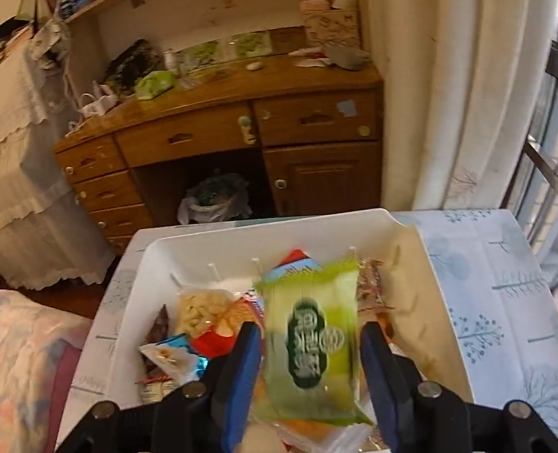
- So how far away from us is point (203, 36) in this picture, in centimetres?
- 113.4 cm
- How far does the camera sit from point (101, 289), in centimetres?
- 132.7 cm
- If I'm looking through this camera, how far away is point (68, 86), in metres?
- 1.014 m
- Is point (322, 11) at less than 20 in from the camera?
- no
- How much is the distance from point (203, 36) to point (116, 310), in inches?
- 46.4 in
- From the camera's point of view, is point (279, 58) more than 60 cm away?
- yes
